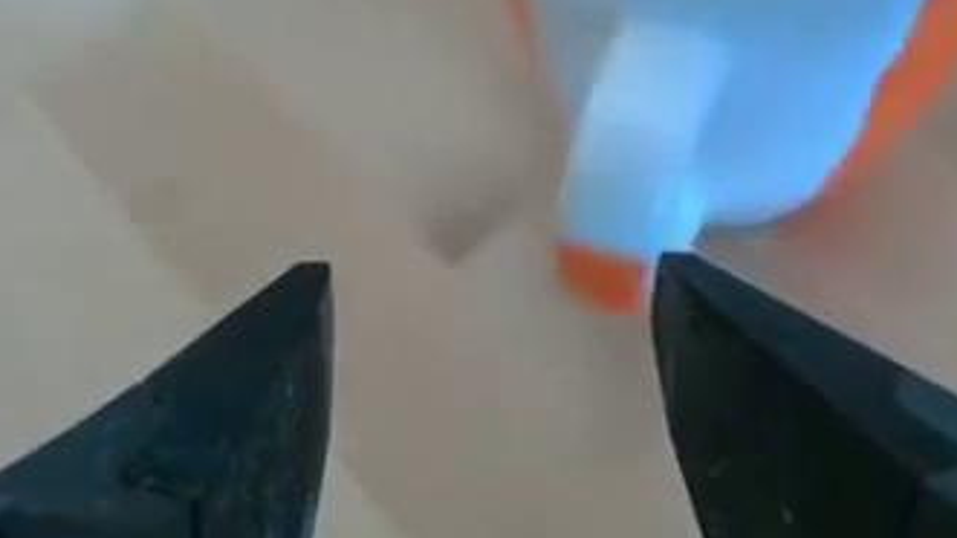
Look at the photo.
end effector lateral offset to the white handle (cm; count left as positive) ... -2.1
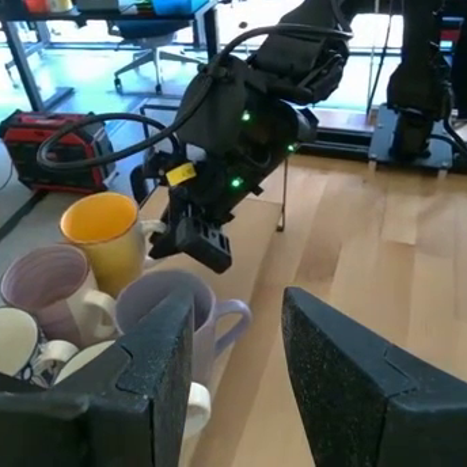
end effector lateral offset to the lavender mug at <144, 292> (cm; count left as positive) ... 5.8
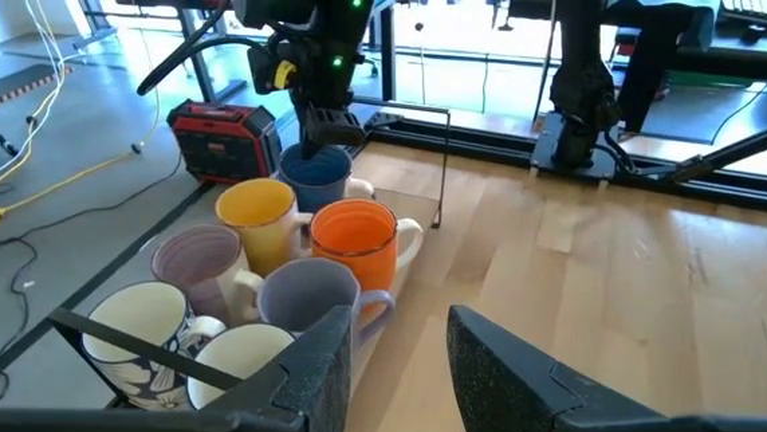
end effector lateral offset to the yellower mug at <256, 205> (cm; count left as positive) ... 12.5
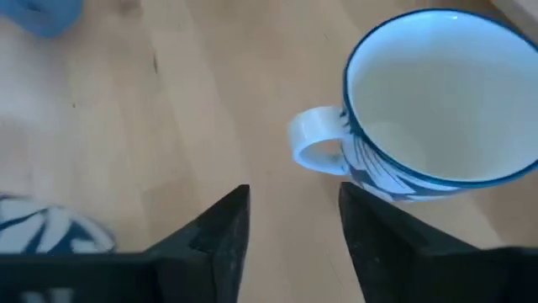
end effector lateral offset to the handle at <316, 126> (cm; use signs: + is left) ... -1.0
